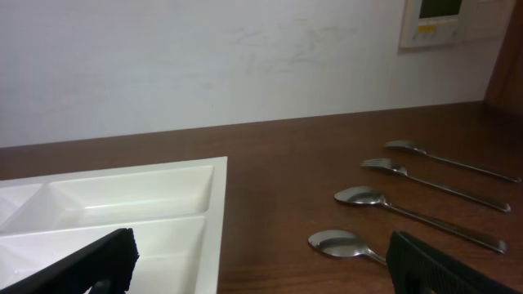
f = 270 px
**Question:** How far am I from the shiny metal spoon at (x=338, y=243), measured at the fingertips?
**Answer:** 24.4 centimetres

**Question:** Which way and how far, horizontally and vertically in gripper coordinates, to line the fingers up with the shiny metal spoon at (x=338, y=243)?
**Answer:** 9.1 centimetres to the right and 15.9 centimetres down

